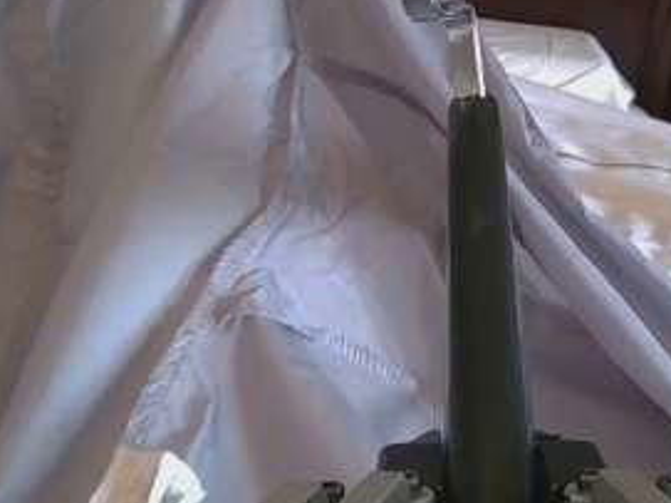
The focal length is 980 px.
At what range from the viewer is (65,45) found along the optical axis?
1.055ft

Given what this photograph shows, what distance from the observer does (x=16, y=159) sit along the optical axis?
12.99 inches

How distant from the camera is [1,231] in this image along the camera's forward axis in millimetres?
335

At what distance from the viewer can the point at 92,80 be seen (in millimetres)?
323
